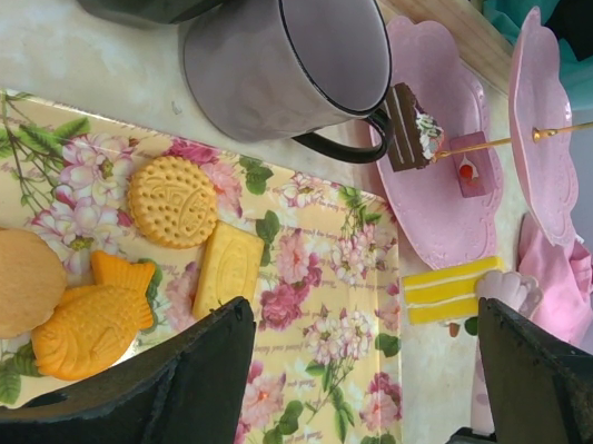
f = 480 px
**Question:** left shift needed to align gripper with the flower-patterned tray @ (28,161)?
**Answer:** yep

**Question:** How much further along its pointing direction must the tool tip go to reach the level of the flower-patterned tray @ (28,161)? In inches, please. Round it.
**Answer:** 3

